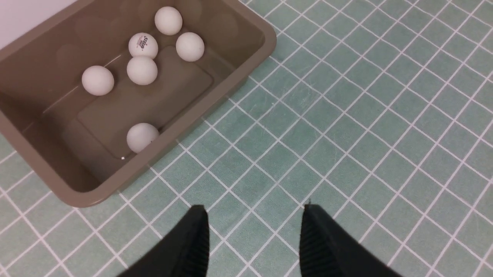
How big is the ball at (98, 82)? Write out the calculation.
Real size ≈ 3.8 cm
Endpoints: (98, 65), (98, 95)
Apparent size = 95 - 65 = 30 px
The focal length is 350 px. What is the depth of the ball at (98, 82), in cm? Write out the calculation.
Distance = focal length * real size / apparent size = 350 * 3.8 / 30 = 44.3 cm
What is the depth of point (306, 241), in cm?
10.9
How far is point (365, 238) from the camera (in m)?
0.41
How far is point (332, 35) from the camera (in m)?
0.54
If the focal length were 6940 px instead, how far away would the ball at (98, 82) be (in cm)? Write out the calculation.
Distance = focal length * real size / apparent size = 6940 * 3.8 / 30 = 879.1 cm
